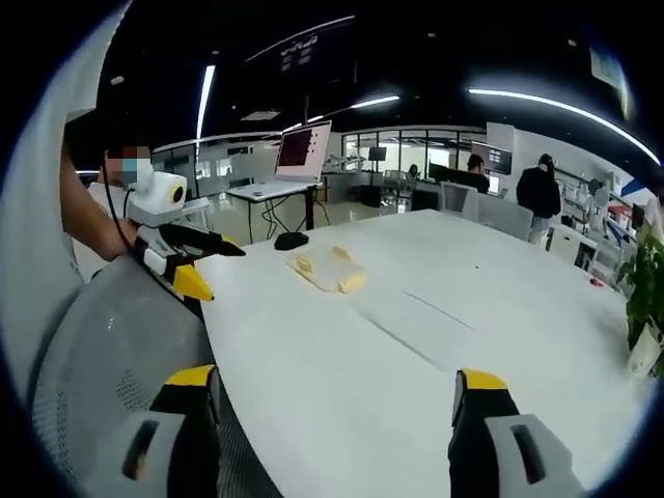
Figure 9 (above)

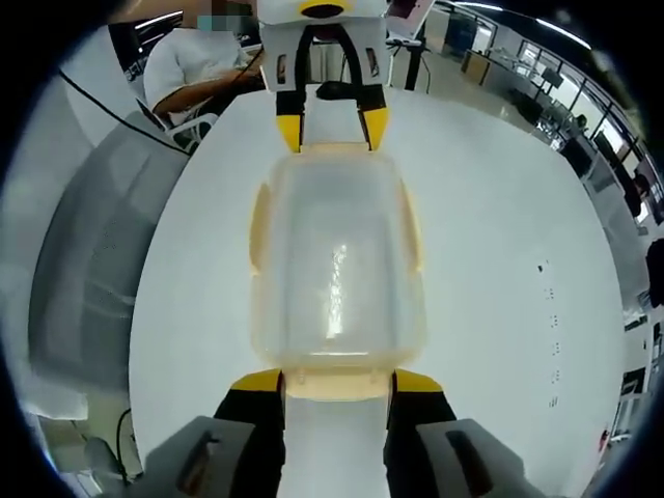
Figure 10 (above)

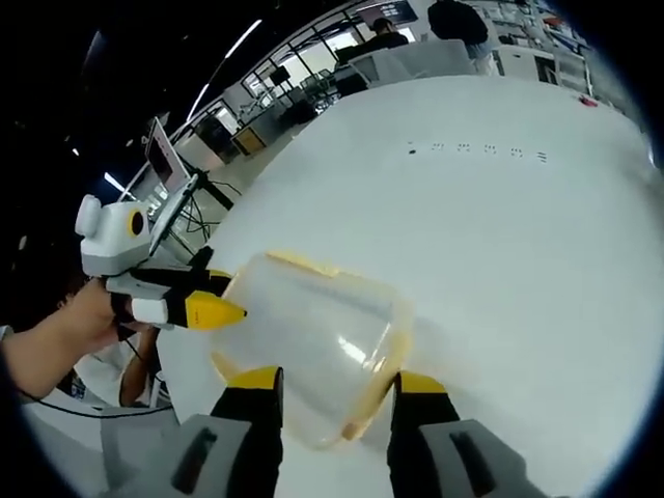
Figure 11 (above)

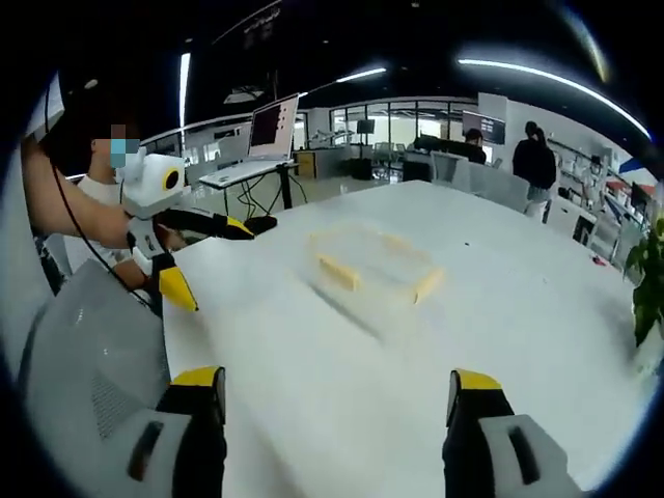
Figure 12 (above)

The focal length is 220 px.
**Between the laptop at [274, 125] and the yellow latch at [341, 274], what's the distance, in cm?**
approx. 68.8 centimeters

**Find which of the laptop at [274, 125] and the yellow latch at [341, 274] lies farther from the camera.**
the laptop

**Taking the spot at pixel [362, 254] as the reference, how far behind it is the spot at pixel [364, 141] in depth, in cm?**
approx. 426.3 centimeters

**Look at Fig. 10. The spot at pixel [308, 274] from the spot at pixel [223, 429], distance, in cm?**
approx. 15.3 centimeters

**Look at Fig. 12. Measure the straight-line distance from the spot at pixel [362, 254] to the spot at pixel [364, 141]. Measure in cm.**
approx. 526.1 centimeters

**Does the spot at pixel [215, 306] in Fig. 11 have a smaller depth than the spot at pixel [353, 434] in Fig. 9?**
yes

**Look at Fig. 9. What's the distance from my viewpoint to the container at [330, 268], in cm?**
approx. 47.4 centimeters

